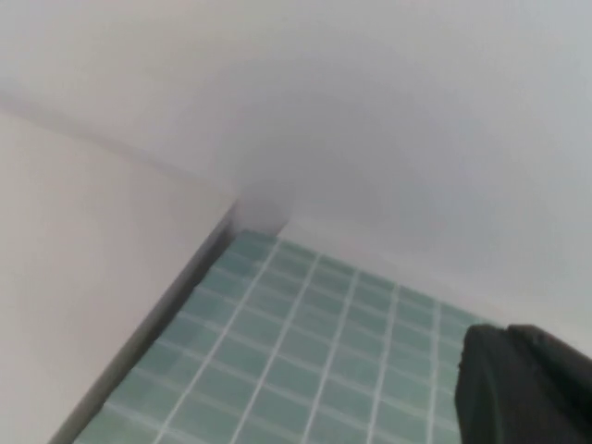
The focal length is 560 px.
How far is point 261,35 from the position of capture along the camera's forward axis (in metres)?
0.632

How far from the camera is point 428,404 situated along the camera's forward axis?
542 millimetres

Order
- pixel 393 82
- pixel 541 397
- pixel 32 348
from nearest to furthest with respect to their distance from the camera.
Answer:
pixel 541 397, pixel 32 348, pixel 393 82

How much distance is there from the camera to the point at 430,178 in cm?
66.0

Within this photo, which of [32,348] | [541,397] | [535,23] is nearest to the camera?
[541,397]

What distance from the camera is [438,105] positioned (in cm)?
61.4

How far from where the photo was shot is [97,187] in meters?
0.740

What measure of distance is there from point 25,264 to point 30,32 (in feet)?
1.085

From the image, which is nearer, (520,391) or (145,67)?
(520,391)

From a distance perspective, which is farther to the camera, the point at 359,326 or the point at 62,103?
the point at 62,103

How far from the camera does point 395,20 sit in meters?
0.580

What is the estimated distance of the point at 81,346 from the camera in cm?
49.4

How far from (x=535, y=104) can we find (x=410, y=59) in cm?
13.6

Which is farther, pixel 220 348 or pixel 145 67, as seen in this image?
pixel 145 67

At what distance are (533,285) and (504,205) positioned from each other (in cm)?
10.9

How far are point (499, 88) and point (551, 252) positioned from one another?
0.677 feet

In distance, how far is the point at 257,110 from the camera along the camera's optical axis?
678 millimetres

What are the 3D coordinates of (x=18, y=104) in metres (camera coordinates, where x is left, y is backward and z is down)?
(0.377, -0.786, -0.172)

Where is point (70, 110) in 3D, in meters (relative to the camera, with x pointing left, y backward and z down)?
(0.297, -0.764, -0.159)

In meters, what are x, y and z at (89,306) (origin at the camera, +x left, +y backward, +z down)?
(0.192, -0.539, 0.075)

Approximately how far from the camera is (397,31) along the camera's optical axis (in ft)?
1.918

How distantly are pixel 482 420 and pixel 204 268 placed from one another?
60.7 centimetres

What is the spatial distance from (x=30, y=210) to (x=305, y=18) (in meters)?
0.384
